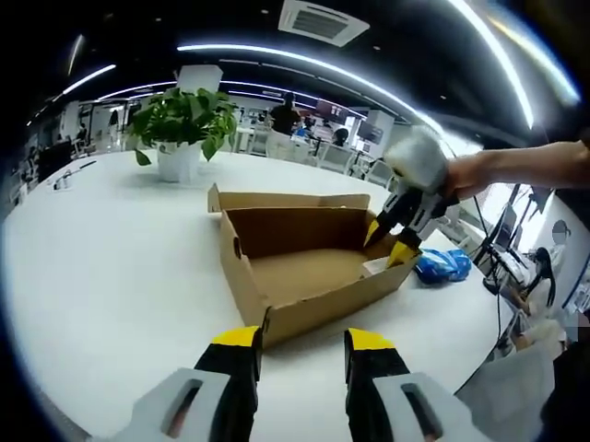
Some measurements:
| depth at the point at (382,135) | 309.3 cm |
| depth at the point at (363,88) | 349.8 cm |
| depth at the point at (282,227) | 30.3 cm |
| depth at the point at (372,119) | 471.2 cm |
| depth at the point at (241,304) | 20.2 cm |
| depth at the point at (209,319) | 19.4 cm |
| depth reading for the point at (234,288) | 21.7 cm |
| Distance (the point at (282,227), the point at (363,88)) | 506.7 cm |
